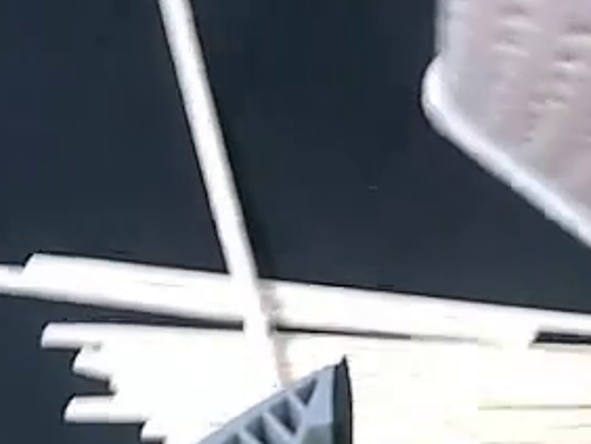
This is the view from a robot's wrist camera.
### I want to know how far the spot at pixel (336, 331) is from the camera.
Depth: 12.6in.

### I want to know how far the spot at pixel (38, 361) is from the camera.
Depth: 13.0in.

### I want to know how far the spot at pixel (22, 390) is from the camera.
Depth: 12.9in.

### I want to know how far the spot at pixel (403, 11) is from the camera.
Depth: 13.5in.

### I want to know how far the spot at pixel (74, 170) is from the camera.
Depth: 13.5in.

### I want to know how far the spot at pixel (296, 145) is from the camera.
Depth: 13.3in.

